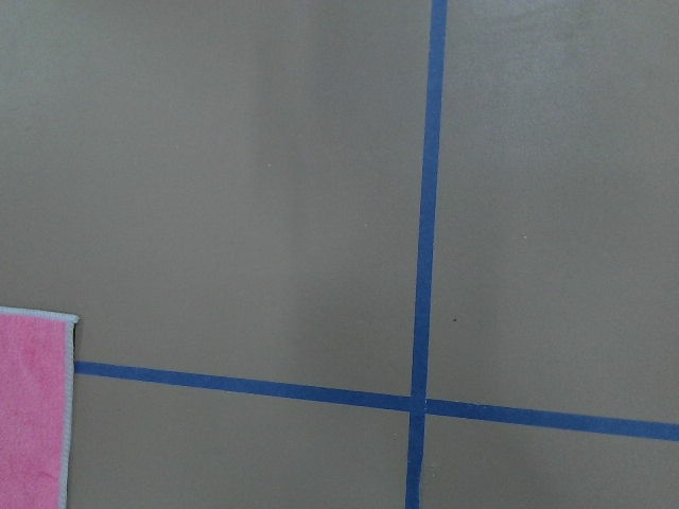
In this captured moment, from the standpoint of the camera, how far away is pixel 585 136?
30.9cm

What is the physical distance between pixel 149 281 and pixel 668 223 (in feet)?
1.16

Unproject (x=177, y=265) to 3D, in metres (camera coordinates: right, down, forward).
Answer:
(-0.120, 0.009, 0.368)

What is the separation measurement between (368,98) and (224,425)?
255mm

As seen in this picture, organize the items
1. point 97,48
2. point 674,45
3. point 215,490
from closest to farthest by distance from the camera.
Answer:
1. point 674,45
2. point 215,490
3. point 97,48

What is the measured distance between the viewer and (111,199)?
0.38 meters

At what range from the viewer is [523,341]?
1.028ft

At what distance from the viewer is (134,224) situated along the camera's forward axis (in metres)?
0.38

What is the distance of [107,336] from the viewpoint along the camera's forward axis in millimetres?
380

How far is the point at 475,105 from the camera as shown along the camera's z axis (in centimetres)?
32.4

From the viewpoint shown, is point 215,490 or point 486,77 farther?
point 215,490

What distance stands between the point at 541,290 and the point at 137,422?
1.006 feet

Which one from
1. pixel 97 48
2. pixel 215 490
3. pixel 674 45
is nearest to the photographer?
pixel 674 45

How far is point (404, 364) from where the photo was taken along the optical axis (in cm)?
32.9

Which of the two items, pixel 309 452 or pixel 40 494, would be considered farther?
pixel 40 494

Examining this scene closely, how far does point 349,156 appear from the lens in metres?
0.34

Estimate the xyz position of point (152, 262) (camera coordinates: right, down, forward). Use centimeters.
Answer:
(-14.1, 0.6, 37.3)

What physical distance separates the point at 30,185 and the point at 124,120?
0.325 ft

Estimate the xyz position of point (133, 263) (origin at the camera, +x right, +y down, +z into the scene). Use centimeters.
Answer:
(-15.7, 0.7, 37.7)

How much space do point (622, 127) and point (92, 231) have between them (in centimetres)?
38.2

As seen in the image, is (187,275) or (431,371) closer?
(431,371)

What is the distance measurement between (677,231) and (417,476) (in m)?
0.22

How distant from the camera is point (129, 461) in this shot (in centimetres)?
37.4
